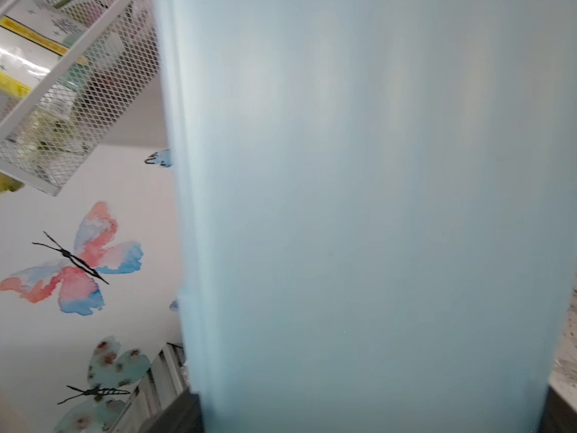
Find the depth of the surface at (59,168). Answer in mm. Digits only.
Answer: 342
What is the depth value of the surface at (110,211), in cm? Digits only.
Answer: 54.3
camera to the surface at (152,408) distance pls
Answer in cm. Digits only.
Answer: 8.7
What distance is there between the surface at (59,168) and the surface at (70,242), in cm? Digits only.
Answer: 22.1
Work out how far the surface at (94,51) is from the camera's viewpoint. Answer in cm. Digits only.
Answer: 31.5
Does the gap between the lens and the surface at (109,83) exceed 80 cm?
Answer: no
